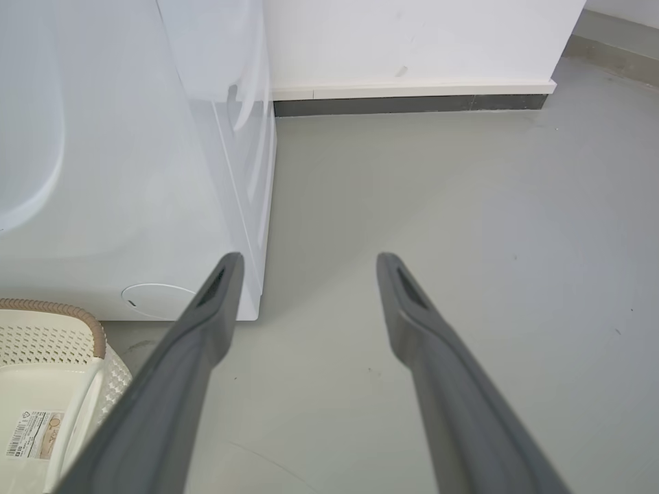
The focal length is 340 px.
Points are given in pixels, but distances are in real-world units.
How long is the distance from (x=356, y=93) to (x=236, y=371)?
0.694 m

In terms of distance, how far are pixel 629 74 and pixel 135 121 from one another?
138.0 cm

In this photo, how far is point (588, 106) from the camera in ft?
3.011

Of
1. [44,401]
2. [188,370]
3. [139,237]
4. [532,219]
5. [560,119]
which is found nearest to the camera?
[188,370]

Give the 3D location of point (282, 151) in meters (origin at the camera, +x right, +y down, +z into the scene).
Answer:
(-0.114, -0.229, 0.797)

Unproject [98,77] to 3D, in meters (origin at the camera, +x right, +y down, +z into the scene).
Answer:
(-0.147, -0.108, 0.199)

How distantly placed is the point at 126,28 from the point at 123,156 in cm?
9.8

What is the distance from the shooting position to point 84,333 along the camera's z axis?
1.269ft

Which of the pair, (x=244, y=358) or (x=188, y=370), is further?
(x=244, y=358)

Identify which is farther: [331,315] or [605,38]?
[605,38]

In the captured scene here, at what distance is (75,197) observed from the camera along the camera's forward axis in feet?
0.905

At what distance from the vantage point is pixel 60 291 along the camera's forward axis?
1.323 feet

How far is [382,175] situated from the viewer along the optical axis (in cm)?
74.2

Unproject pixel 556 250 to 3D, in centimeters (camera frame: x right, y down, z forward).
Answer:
(40.4, 0.5, 62.5)

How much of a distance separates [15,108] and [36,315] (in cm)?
26.4

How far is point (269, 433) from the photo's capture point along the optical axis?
0.433 meters

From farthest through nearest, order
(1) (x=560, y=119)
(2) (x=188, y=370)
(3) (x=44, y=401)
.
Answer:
1. (1) (x=560, y=119)
2. (3) (x=44, y=401)
3. (2) (x=188, y=370)

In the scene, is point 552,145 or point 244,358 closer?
point 244,358

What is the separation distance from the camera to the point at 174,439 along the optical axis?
0.059 metres

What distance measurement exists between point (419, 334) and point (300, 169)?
70.9cm

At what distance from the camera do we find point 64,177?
25.8cm

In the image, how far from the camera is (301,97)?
847mm

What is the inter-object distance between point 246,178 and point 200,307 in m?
0.356
